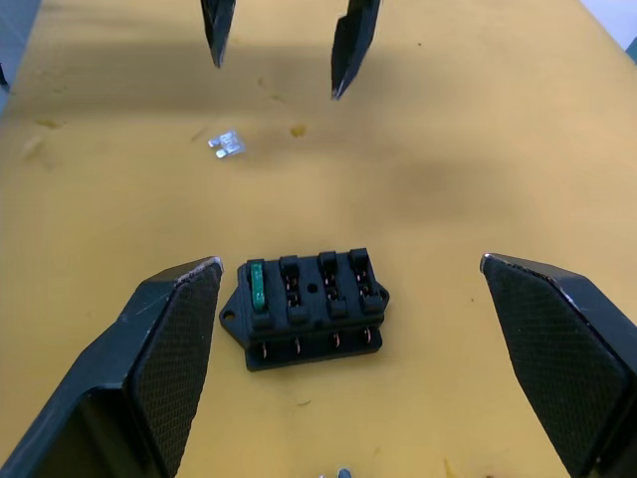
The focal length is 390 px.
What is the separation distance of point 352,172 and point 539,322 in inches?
6.75

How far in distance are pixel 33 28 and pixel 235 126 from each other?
180 millimetres

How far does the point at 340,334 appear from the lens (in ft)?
0.580

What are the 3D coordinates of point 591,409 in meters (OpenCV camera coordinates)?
(0.046, 0.029, 0.065)

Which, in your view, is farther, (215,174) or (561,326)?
(215,174)

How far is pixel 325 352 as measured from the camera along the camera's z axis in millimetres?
176

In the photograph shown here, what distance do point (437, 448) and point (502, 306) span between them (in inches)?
3.88

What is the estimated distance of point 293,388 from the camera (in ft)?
0.561

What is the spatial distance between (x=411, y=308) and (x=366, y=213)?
0.059 metres

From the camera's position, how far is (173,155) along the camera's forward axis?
0.754 ft

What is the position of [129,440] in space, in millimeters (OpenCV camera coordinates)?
(-30, 32, 61)

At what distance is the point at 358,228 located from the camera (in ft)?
0.714

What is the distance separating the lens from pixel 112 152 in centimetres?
22.7

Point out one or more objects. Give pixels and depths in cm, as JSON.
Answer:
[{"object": "green fuse", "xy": [258, 285], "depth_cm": 16.1}]

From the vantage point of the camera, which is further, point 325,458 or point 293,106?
point 293,106

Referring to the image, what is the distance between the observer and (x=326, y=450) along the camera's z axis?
15.9cm

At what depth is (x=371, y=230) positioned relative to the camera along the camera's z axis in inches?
8.59
